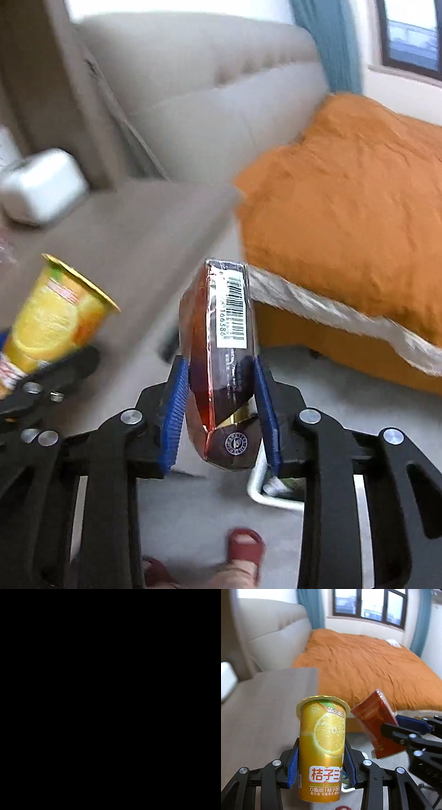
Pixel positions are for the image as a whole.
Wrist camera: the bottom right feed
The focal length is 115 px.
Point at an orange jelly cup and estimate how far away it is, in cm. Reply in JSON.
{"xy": [322, 747], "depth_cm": 8.4}
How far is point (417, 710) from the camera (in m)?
0.646
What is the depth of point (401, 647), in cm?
140.8
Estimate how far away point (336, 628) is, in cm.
174.6
